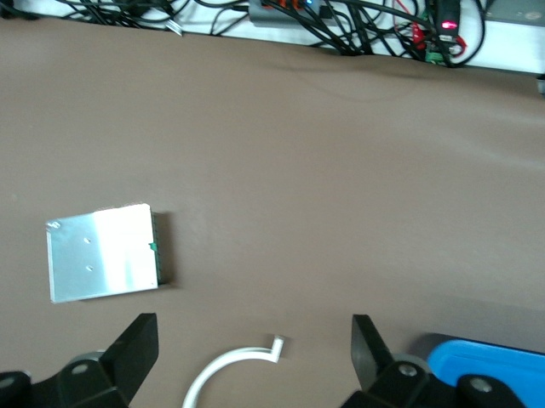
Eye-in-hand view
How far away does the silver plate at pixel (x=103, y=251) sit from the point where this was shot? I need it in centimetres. 38.6
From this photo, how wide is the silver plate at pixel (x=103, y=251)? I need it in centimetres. 13.2
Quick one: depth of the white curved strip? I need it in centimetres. 37.3
